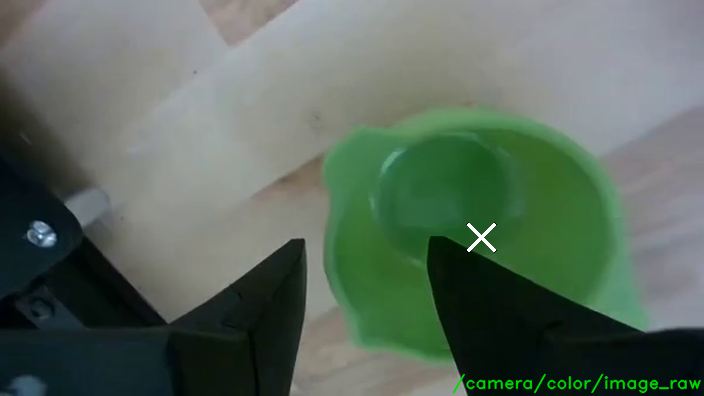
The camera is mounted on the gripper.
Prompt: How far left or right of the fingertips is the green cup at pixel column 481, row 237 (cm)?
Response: Approximately 3.9 centimetres to the right.

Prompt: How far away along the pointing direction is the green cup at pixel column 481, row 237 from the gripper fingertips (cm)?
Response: 1.5 centimetres in the pointing direction.

